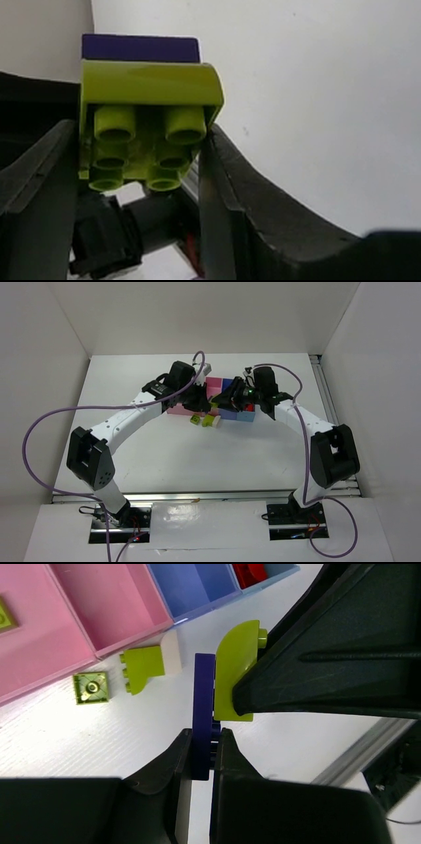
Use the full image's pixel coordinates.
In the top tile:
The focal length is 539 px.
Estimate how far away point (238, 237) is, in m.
0.07
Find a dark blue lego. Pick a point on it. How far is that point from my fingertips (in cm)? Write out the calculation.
Where the fingertips would meet: pixel (140, 133), depth ≈ 14.9 cm
Dark blue lego: pixel (141, 48), depth ≈ 14.1 cm
Ahead = object depth - fingertip depth = 14.1 - 14.9 = -0.8 cm
Right of the fingertips ≈ 0.1 cm
Down from the fingertips ≈ -2.3 cm
Total distance = √(ahead² + right² + down²) = √((-0.8)² + 0.1² + (-2.3)²) = 2.4 cm
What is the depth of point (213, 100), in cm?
12.0
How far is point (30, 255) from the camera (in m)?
0.09
